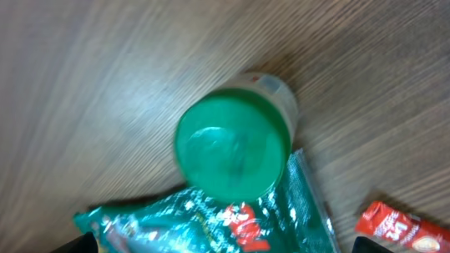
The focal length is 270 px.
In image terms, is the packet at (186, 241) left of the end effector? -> Yes
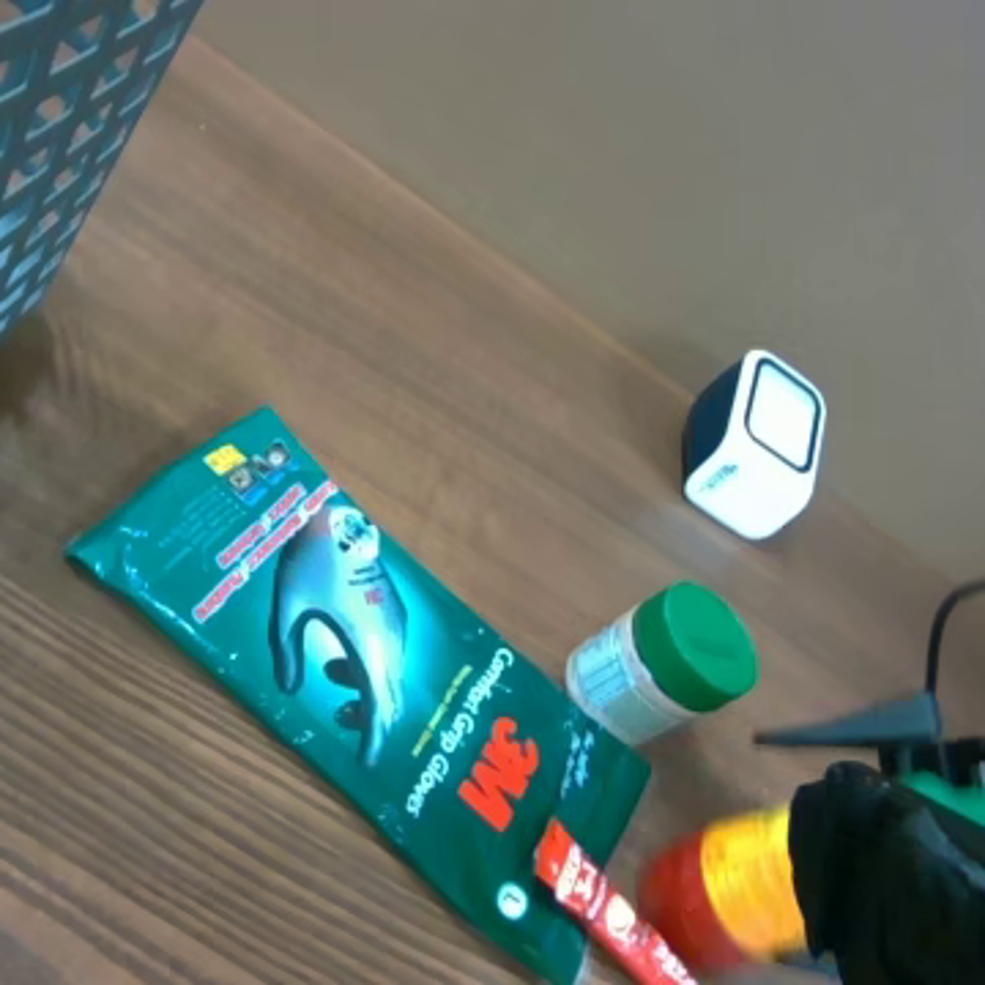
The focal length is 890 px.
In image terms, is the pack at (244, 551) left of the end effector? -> Yes
